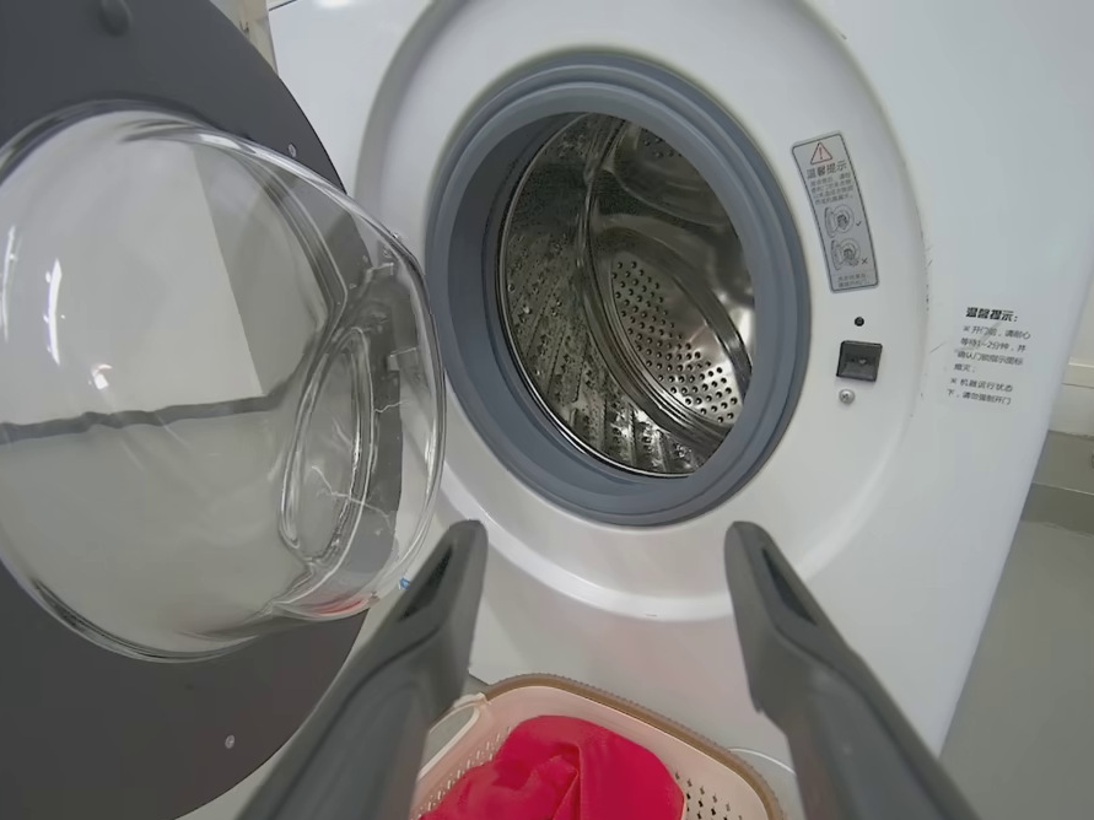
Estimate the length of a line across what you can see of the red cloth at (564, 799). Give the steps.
Actual size ≈ 18.4 cm
Endpoints: (442, 799), (683, 799)
Size in pixels = 683 − 442 = 241 px
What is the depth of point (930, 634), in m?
0.351
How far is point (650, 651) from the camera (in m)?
0.497
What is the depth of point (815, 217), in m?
0.320
